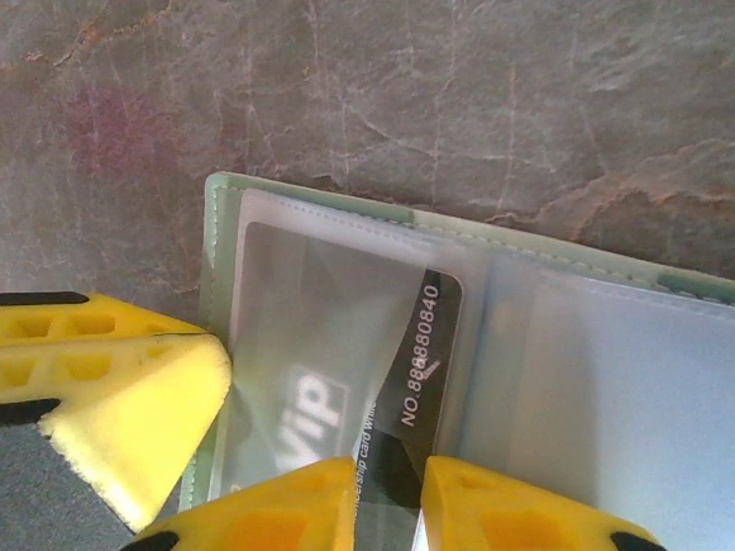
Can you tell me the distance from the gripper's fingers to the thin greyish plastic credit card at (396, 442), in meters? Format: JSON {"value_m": 0.007}
